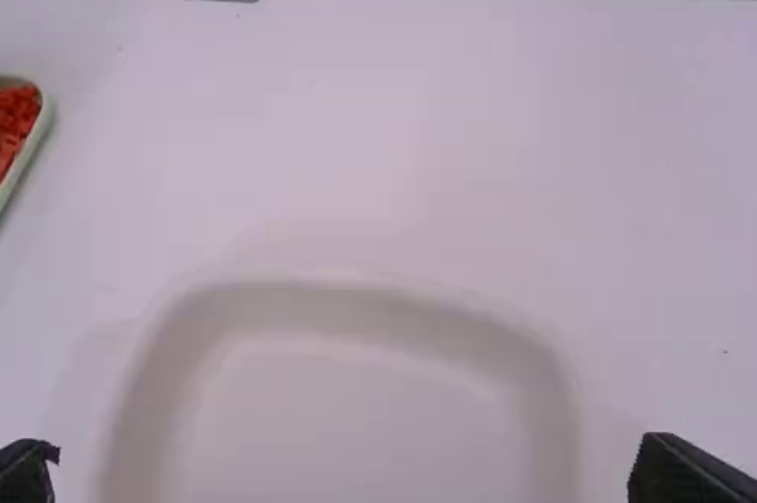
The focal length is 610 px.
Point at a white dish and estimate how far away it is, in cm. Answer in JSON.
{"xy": [309, 297], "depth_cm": 27.8}
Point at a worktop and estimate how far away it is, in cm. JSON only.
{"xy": [495, 73], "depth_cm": 38.4}
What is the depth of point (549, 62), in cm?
38.7
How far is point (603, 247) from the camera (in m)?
0.314
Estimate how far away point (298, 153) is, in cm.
35.9
